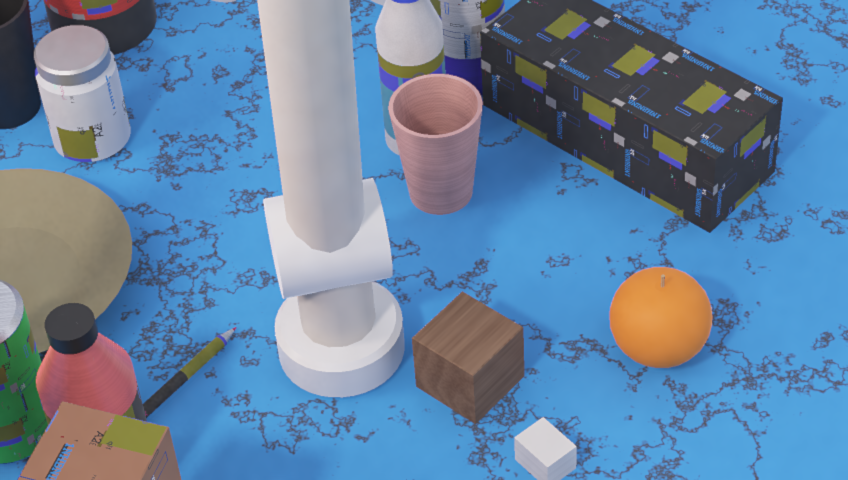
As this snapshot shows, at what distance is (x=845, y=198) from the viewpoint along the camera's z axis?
1432 millimetres

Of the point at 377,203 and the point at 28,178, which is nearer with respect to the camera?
the point at 377,203

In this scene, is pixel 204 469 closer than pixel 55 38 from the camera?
Yes

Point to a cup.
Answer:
(443, 156)

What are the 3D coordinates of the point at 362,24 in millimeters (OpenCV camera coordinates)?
(-50, -177, 1595)

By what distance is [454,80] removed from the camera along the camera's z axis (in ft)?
4.635

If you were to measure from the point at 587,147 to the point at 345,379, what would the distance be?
0.922ft

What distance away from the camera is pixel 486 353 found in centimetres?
128.0

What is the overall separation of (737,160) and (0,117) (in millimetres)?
571

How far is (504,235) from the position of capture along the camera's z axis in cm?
142.5

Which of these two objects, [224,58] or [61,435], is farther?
[224,58]

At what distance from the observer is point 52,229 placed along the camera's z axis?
144.5 cm

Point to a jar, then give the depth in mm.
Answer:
[81, 93], 1442 mm

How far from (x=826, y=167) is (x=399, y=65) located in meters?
0.330

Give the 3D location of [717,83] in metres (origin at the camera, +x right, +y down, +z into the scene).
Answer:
(0.213, -0.114, 1.412)

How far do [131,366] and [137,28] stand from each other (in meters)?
0.456

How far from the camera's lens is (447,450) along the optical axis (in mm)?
1293

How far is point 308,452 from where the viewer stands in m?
1.298

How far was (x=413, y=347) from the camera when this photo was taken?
4.263 ft
